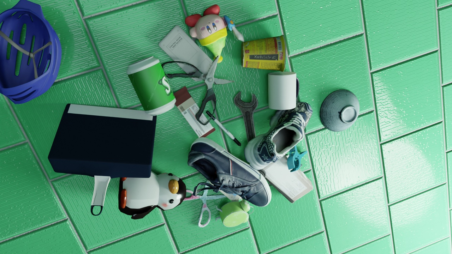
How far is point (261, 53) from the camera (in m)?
0.834
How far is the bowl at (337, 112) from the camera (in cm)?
99.9
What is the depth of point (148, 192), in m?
0.847
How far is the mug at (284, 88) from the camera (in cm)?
93.5
